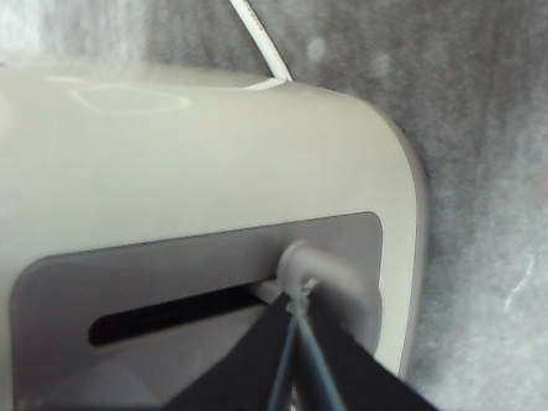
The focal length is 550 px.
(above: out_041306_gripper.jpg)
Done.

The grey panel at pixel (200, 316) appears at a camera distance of 13.2 centimetres.
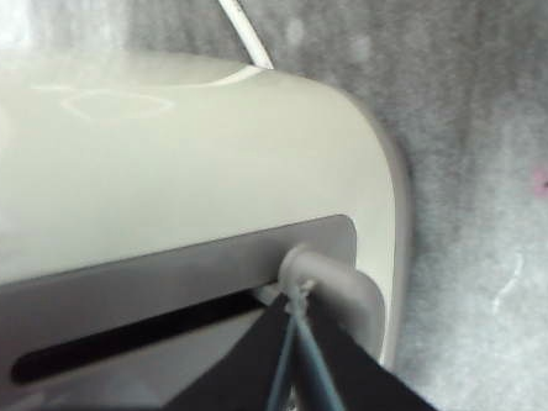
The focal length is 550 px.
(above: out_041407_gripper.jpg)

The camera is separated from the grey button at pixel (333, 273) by 13.3 centimetres.
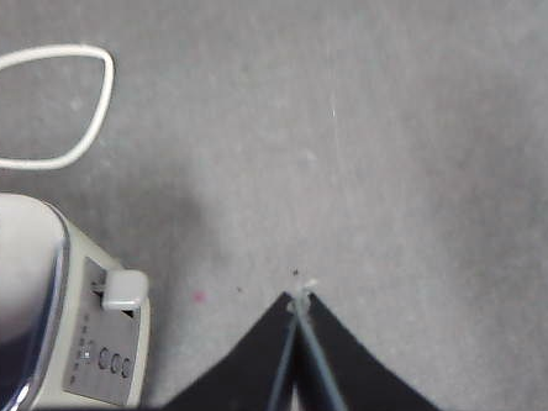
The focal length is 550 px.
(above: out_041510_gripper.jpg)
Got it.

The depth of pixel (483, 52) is 57.1 centimetres.
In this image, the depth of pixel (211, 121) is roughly 57.7 centimetres.
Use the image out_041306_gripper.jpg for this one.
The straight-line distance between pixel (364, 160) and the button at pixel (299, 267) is 5.1 centimetres.
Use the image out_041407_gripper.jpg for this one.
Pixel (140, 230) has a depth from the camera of 11.7 centimetres.
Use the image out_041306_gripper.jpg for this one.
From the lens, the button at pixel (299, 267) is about 13.6 centimetres away.
